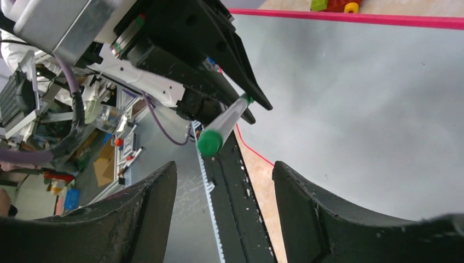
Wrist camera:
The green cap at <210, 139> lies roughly 5 centimetres from the fingertips.
